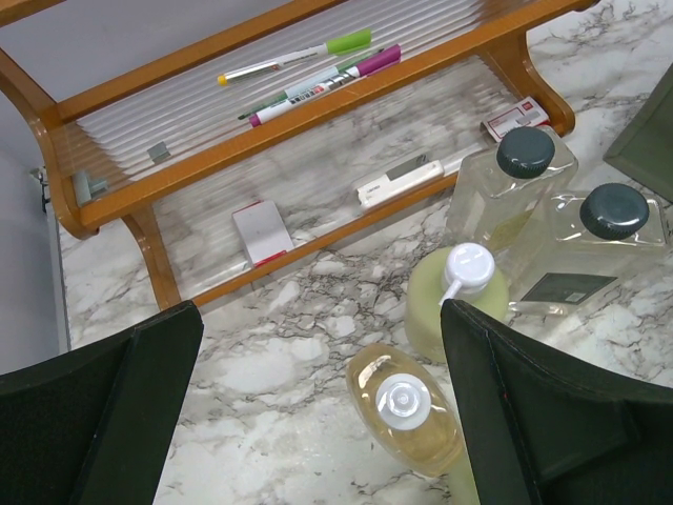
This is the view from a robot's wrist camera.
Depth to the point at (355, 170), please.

about 19.6 inches

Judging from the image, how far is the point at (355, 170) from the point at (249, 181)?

about 5.2 inches

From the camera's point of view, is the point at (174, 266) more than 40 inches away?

no

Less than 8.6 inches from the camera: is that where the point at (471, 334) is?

yes

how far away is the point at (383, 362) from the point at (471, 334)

about 6.0 inches

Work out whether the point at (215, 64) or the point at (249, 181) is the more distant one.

the point at (249, 181)

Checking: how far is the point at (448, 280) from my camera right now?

about 10.6 inches

